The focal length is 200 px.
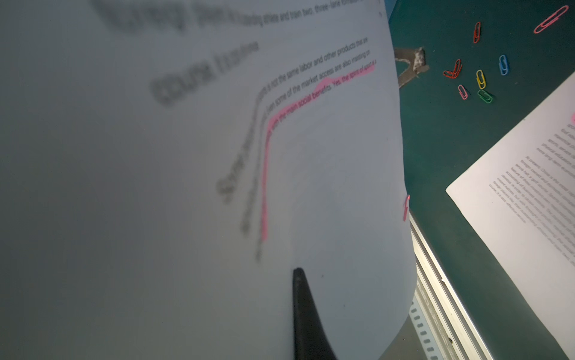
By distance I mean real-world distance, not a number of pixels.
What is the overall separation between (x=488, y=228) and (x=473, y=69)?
0.734 ft

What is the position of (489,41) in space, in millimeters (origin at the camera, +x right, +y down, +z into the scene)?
(293, -171, 292)

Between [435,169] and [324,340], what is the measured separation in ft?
1.333

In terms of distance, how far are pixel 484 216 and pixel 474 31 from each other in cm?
26.3

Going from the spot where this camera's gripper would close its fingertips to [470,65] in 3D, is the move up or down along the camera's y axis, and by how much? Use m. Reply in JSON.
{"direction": "up", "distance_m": 0.201}

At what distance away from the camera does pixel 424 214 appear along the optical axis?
390 millimetres

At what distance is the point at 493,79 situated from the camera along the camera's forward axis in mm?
285

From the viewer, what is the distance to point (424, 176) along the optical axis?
394mm

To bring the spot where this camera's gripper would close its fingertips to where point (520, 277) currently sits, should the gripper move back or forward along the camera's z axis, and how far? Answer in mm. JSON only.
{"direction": "forward", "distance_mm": 153}

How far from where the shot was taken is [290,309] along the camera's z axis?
0.106 m

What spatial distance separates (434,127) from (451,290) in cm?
26.2

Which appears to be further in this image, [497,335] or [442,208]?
[442,208]

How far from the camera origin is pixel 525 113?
0.250 m

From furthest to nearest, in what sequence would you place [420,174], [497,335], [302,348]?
[420,174] → [497,335] → [302,348]

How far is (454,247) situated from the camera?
0.331 meters

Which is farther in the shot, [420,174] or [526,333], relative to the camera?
[420,174]

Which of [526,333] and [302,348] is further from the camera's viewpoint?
[526,333]

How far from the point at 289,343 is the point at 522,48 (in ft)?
1.324

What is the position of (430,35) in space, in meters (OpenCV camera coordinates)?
(0.279, -0.240, 0.393)

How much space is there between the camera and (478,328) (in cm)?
29.3

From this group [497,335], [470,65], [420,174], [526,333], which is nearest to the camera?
[526,333]

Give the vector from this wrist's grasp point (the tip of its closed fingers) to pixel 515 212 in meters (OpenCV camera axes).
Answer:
(0.287, 0.002, 0.160)

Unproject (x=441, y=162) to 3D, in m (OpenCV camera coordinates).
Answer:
(0.273, -0.009, 0.360)

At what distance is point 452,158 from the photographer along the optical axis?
34.0 centimetres

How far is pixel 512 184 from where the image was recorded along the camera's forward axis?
0.851 ft

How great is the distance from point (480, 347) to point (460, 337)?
1.09 inches

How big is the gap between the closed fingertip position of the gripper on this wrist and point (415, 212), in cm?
40.9
